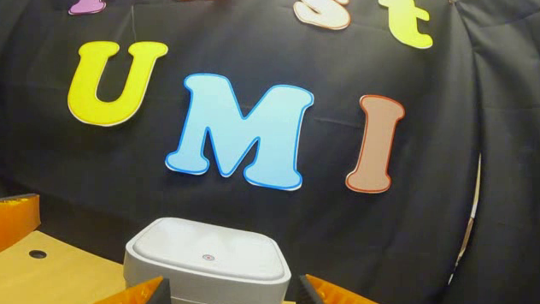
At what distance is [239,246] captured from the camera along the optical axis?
368 millimetres

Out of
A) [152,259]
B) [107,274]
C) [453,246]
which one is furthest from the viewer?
[453,246]

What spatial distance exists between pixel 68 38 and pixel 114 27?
174 mm

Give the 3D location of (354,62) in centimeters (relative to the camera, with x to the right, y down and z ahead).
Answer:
(23.7, -27.6, 69.6)

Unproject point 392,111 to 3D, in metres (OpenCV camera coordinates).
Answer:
(0.340, -0.127, 0.695)

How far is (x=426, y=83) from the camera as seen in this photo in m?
0.708

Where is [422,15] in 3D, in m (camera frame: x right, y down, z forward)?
(0.545, -0.531, 0.725)

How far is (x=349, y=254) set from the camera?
0.704 meters

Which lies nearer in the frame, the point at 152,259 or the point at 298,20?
the point at 152,259

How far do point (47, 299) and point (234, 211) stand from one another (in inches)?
20.56

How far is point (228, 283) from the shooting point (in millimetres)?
262

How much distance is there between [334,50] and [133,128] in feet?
1.938

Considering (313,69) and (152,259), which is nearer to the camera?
(152,259)

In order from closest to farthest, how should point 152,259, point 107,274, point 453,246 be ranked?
1. point 152,259
2. point 107,274
3. point 453,246

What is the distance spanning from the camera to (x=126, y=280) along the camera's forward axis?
256 millimetres

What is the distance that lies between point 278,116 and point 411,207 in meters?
0.481

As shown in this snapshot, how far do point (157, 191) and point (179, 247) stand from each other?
14.96 inches

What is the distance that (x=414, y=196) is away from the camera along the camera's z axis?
0.707 metres

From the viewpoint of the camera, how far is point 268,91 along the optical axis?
664 millimetres

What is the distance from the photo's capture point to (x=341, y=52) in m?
0.696

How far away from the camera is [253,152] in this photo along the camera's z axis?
65.2cm

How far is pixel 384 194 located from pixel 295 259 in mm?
316

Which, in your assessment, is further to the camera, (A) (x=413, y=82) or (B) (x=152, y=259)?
(A) (x=413, y=82)
